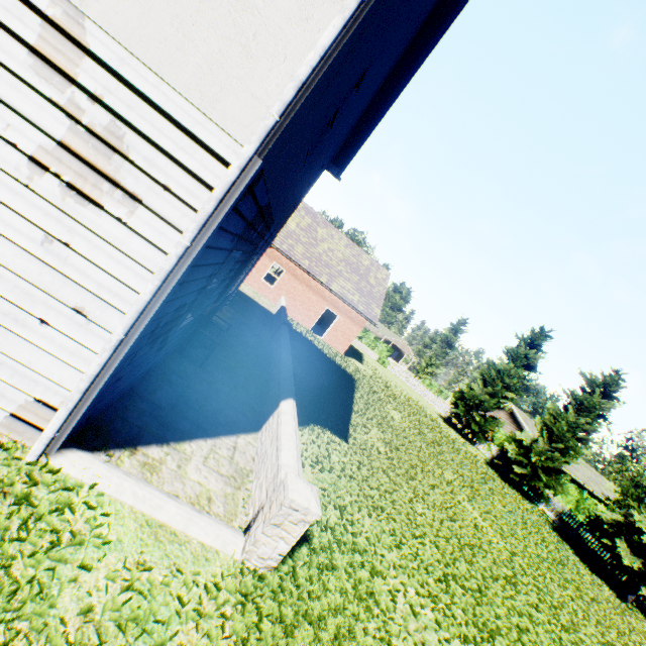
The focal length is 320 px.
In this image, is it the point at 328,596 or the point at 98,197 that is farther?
the point at 328,596

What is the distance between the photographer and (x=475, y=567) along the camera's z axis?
7.56 meters

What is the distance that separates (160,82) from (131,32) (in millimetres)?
387

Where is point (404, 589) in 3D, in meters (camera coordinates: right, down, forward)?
(1.29, 4.24, 5.12)

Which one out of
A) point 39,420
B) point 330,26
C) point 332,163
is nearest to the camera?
point 330,26

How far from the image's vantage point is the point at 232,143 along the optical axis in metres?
2.82

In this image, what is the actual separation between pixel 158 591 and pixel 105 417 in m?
2.14

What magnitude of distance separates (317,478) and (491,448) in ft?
90.7

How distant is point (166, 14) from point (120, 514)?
14.5ft

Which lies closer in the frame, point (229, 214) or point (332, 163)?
point (229, 214)

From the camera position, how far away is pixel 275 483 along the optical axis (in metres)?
4.12

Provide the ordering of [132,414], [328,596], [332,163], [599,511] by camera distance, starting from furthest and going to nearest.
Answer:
[599,511] → [332,163] → [132,414] → [328,596]

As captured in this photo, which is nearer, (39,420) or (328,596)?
(39,420)

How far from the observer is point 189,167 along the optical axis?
2818 mm

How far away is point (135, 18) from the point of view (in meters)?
2.56

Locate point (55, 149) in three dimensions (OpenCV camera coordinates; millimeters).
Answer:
(-2215, -1431, 2670)

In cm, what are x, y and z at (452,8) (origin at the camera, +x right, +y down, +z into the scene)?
(327, -793, 815)

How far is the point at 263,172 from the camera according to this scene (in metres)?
3.28

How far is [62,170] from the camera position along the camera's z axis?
2705 millimetres

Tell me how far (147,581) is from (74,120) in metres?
3.96

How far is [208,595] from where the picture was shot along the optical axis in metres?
3.01

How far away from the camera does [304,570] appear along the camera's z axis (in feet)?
12.9

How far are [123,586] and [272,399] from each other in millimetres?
4418
